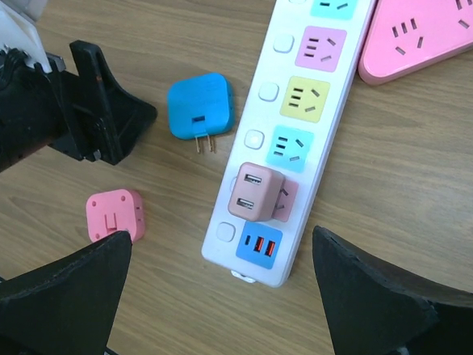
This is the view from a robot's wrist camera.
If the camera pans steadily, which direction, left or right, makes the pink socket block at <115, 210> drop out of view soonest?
right
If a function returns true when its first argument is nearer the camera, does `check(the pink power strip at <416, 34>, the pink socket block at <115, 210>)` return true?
yes
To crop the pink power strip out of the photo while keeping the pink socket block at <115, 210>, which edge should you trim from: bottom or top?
top
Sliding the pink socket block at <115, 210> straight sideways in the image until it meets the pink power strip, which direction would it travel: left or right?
right
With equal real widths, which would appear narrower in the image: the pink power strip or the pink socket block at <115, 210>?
the pink socket block
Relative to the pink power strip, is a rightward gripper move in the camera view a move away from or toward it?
toward
